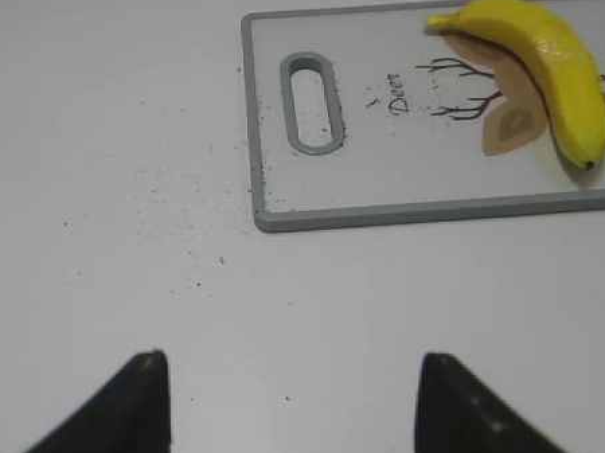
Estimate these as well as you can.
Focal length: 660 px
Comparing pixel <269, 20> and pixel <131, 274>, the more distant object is pixel <269, 20>.
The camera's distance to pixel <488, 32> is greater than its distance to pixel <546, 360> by 145 mm.
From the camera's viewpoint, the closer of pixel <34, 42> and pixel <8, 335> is pixel <8, 335>.
